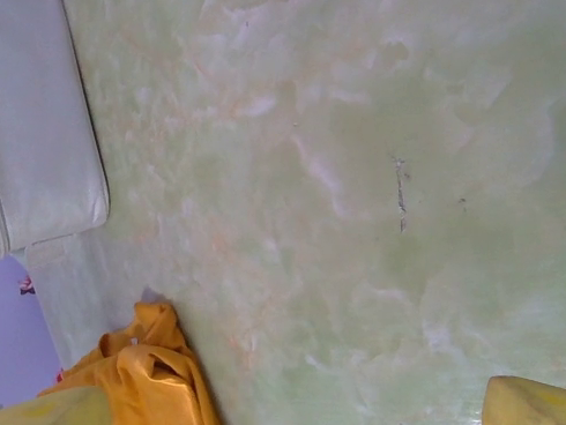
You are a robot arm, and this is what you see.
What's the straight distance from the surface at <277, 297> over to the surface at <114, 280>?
0.24 m

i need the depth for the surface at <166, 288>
0.34 m

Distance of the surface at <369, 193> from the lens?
0.18 m

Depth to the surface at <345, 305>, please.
0.20 m

